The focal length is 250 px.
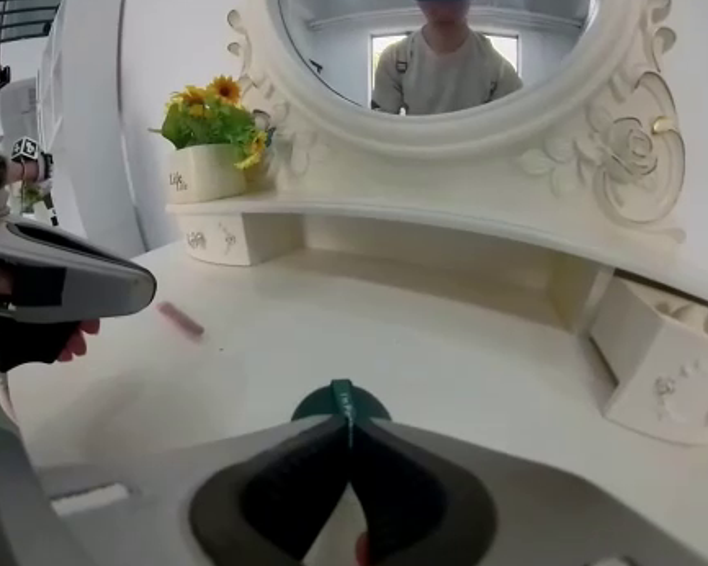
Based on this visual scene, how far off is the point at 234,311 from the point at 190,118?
0.876ft

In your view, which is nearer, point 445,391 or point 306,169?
point 445,391

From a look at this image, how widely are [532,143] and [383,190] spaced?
0.180m

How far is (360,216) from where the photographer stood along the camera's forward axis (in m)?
0.216

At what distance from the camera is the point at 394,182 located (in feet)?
0.970

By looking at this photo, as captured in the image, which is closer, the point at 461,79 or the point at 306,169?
the point at 306,169

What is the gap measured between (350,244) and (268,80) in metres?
0.271

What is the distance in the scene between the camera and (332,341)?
0.186 metres

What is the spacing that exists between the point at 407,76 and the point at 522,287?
72.7 centimetres

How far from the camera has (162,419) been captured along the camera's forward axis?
4.48 inches

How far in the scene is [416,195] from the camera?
0.290 meters

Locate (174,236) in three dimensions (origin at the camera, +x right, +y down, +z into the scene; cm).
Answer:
(-61.7, -16.7, 73.3)

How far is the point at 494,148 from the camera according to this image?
22.5cm

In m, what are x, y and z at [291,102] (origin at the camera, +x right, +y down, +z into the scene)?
(-0.083, -0.245, 0.289)

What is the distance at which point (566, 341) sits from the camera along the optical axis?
0.575 ft

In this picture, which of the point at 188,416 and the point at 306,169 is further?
the point at 306,169

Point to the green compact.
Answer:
(337, 406)

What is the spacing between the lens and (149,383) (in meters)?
0.137
